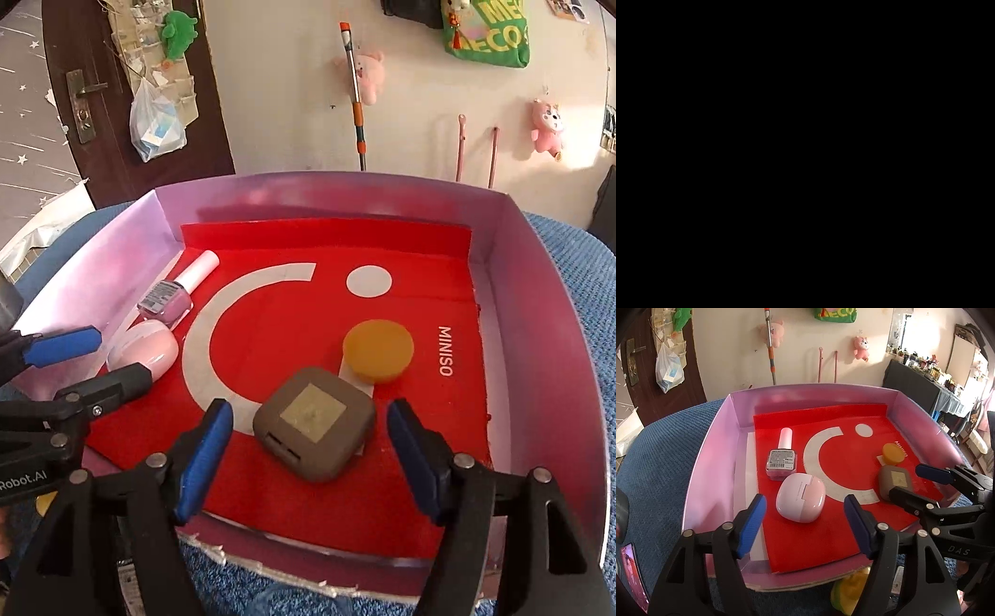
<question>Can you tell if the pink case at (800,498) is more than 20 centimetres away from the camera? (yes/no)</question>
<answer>no</answer>
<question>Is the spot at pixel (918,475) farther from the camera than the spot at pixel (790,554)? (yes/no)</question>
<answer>yes</answer>
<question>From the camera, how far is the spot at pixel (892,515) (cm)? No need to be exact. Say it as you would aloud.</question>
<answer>fourteen centimetres</answer>
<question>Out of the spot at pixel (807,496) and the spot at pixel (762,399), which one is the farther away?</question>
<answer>the spot at pixel (762,399)</answer>
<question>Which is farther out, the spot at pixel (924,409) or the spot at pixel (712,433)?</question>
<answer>the spot at pixel (924,409)</answer>
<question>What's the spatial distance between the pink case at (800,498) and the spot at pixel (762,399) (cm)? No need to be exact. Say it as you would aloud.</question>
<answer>sixteen centimetres</answer>
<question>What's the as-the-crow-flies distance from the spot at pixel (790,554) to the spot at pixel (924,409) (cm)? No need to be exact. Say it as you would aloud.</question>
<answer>one hundred thirty-six centimetres</answer>
